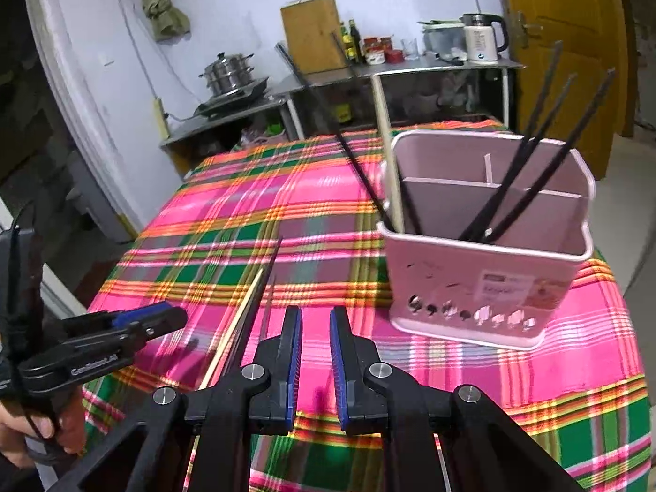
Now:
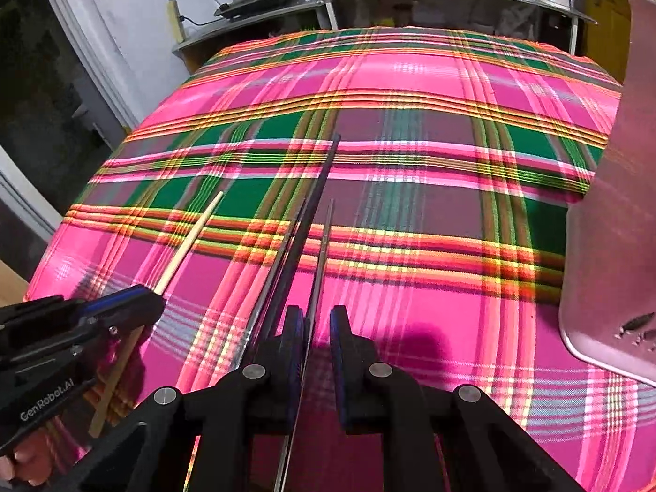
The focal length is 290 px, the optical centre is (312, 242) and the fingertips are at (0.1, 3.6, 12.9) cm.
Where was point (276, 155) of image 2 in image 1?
[248, 250]
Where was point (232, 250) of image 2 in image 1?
[228, 301]
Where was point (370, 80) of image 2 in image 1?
[302, 196]
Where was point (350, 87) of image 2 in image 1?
[290, 203]
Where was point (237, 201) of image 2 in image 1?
[229, 277]
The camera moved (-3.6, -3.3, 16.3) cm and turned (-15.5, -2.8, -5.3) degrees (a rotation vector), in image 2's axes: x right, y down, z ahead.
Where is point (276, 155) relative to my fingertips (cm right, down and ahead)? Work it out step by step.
Same point in image 1: (248, 250)
Lens distortion: small
With the camera's turn undone = (248, 250) rotated by (15.5, 2.8, 5.3) degrees = (264, 165)
Shift in x = 264 - 276 = -12 px
Pixels from centre = 264 - 312 = -48 px
Depth = (focal length * move right - pixels from centre * move ahead) / shift = (290 * (-3.6) - (-48) * 16.3) / (-12) = (-1044 - (-782.4)) / (-12) = -261.6 / (-12) = 21.8 cm
Right of the camera ~ -2.7 cm
Down from the camera ~ -6.8 cm
From the fingertips = (right, down, depth) - fingertips = (-2.7, -6.8, 21.8) - (0.1, 3.6, 12.9) = (-2.8, -10.4, 8.9) cm
Between the fingers? no
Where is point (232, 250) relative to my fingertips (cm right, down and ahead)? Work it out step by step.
Same point in image 1: (228, 301)
Lens distortion: too large to triangulate
Depth ~ 16.9 cm
Right of the camera = (x - centre x) * depth / focal length = (232 - 312) * 16.9 / 290 = -4.7 cm
Down from the camera = (y - centre y) * depth / focal length = (250 - 242) * 16.9 / 290 = 0.5 cm
From the fingertips = (right, down, depth) - fingertips = (-4.7, 0.5, 16.9) - (0.1, 3.6, 12.9) = (-4.8, -3.1, 4.0) cm
Between the fingers? no
